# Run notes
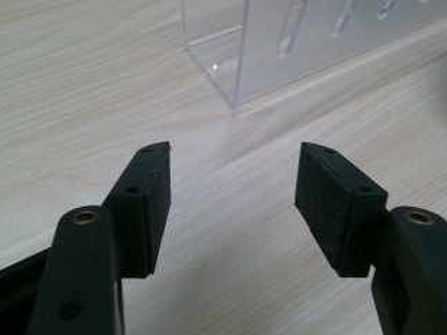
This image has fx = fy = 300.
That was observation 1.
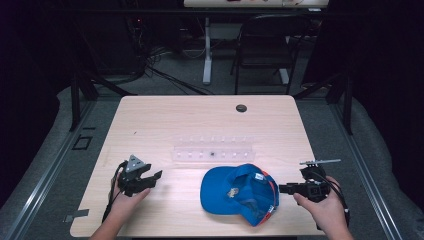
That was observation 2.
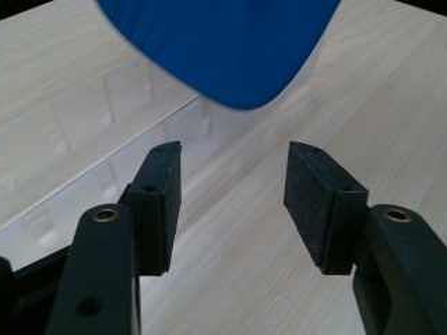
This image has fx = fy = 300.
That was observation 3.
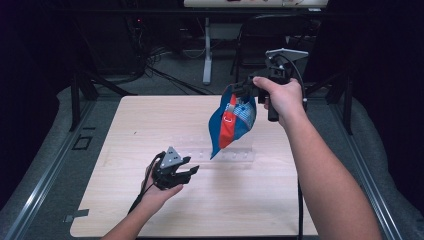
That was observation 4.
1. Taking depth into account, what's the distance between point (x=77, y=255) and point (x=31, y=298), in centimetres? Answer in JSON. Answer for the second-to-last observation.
{"estimate_cm": 1.6}
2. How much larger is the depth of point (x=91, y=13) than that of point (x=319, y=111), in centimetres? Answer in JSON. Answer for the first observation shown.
{"estimate_cm": 4.0}
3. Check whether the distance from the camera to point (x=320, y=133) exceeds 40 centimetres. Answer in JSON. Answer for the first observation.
{"estimate": false}
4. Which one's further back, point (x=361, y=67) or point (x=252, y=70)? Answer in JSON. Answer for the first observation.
{"estimate": "point (x=361, y=67)"}
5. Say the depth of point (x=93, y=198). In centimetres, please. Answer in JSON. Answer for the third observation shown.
{"estimate_cm": 16.3}
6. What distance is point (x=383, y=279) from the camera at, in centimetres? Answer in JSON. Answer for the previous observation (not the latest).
{"estimate_cm": 7.1}
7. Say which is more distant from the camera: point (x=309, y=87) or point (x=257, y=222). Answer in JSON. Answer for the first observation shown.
{"estimate": "point (x=309, y=87)"}
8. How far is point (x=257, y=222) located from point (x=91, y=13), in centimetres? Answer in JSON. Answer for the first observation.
{"estimate_cm": 20.3}
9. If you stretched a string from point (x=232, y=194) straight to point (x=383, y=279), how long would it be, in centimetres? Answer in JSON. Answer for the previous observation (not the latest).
{"estimate_cm": 16.0}
